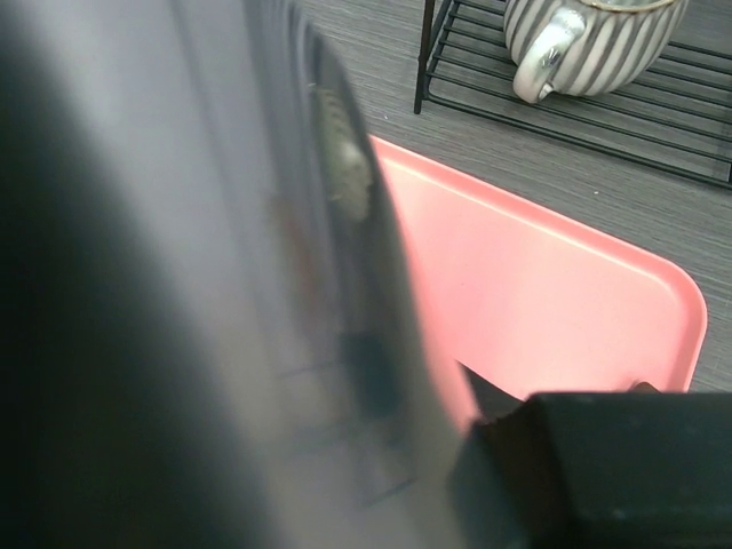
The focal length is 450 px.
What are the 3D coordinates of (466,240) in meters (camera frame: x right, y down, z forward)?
(0.064, -0.022, 0.292)

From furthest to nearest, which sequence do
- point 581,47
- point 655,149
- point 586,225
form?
point 655,149 > point 586,225 > point 581,47

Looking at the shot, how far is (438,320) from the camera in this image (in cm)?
27.8

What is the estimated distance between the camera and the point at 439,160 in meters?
0.311

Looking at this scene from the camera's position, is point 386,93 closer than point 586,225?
No

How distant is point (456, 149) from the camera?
0.313 metres

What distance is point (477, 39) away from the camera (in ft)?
1.092

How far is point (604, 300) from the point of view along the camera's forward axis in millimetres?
278

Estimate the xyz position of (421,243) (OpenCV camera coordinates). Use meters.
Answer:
(0.035, -0.020, 0.293)

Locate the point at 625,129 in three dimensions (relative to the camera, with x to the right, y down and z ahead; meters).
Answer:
(0.179, -0.100, 0.309)

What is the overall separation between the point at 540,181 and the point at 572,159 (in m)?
0.029

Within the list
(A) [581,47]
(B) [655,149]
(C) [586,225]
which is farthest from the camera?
(B) [655,149]

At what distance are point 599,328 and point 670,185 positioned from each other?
0.378ft

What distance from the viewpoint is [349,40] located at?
343mm

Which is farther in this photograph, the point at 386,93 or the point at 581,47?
the point at 386,93

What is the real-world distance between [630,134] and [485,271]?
0.478 ft

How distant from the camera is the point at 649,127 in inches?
12.24

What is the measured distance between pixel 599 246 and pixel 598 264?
12mm

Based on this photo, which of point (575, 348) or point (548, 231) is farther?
point (548, 231)

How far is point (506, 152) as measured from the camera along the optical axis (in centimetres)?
31.1

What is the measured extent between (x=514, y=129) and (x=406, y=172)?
3.33 inches

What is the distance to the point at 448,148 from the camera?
0.314 m

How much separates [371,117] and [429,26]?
3.20 inches
